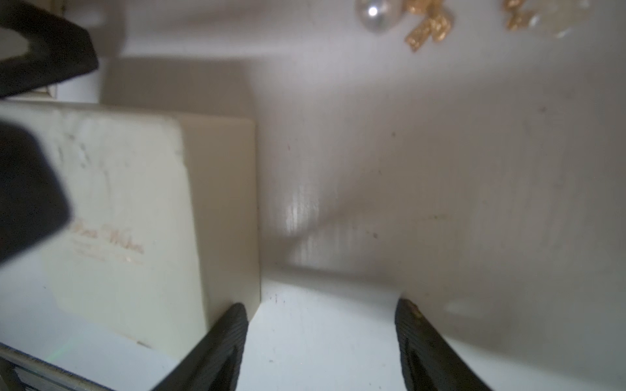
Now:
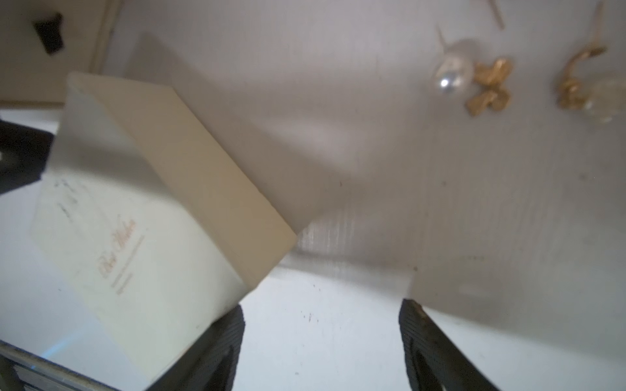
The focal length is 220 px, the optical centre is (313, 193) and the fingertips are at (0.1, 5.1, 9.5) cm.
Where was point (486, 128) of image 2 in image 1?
[431, 63]
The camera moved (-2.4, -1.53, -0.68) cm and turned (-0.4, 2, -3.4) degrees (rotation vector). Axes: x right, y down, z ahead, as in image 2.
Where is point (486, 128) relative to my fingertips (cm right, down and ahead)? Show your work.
Match in image 1: (431, 63)
Lens distortion: small
Corrected for the turn = (431, 63) rotated by (0.4, -2, 3.4) degrees = (429, 70)
Disparity in y = 70 − 128 = -58 px
Pixels from centre = 70 − 193 = -123 px
Depth = (focal length × move down − pixels from centre × move ahead) / disparity = (220 × (-1.53) − (-123) × (-0.68)) / (-58) = (-336.6 − 83.64) / (-58) = -420.24 / (-58) = 7.2 cm
Right of the camera = (x − centre x) × depth / focal length = (486 − 313) × 7.2 / 220 = 5.7 cm
Down from the camera = (y − centre y) × depth / focal length = (128 − 193) × 7.2 / 220 = -2.1 cm
Offset = (right, down, depth) − fingertips = (5.7, -2.1, 7.2) − (0.1, 5.1, 9.5) = (5.6, -7.2, -2.3) cm
Is that point where the fingertips would close? no
